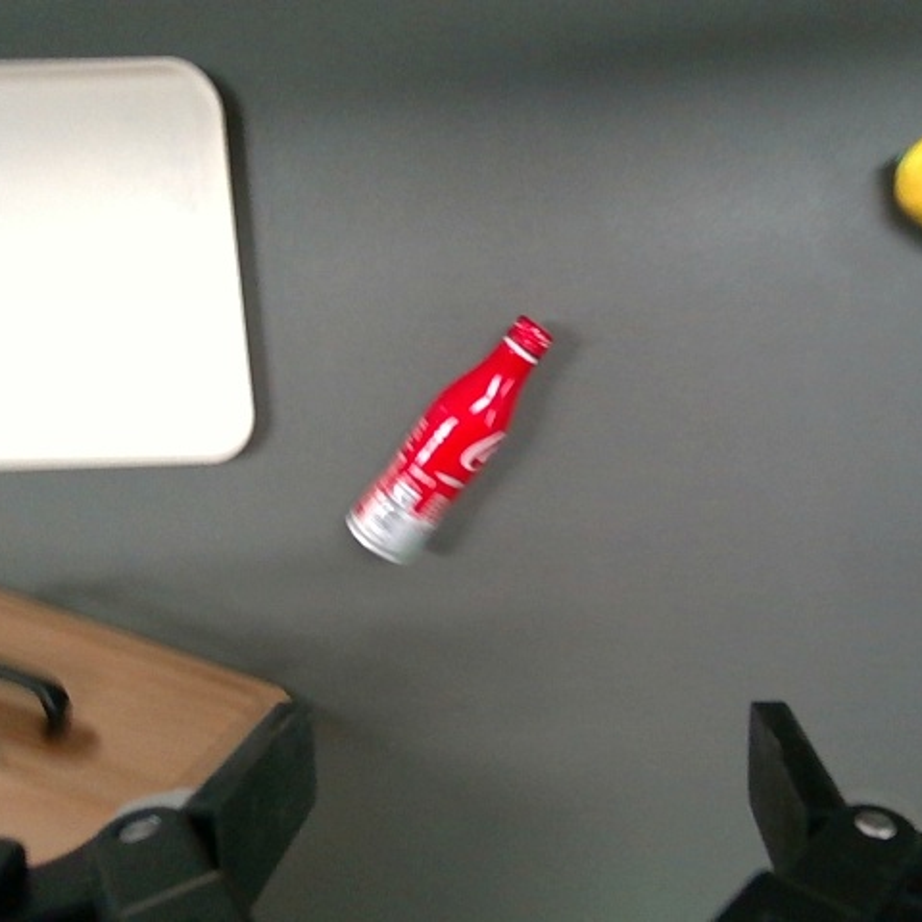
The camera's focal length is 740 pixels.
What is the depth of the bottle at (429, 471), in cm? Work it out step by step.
True size: about 18.5 cm
Edges: (369, 550), (542, 326)
Apparent size = sqrt((542 - 369)^2 + (550 - 326)^2) = 283 px
Depth = focal length * true size / apparent size = 740 * 18.5 / 283 = 48.4 cm
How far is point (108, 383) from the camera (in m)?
0.515
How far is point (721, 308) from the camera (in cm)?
50.8
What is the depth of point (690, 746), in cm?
56.3
